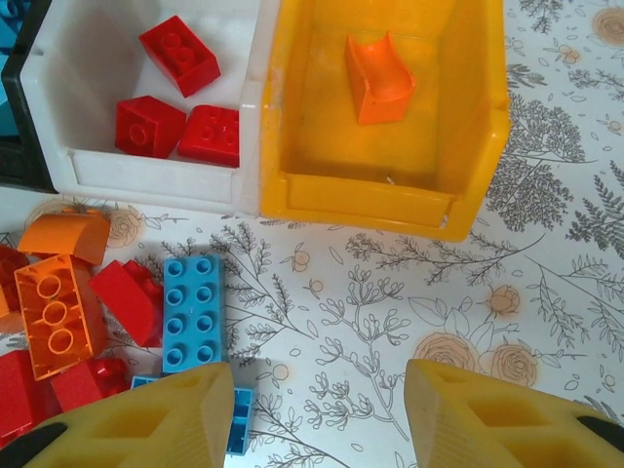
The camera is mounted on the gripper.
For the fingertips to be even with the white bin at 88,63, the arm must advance 17 centimetres.
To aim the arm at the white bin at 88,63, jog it 13 centimetres to the left and 7 centimetres up.
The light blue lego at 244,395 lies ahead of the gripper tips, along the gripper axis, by 7 centimetres.
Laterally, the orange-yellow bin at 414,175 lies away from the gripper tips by 7 centimetres to the right.
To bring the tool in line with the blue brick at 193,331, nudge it left.
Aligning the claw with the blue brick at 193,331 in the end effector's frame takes 7 centimetres to the left and 6 centimetres down.
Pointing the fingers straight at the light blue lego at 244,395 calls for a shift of 4 centimetres to the left and 9 centimetres down.
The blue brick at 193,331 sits 21 centimetres from the camera.
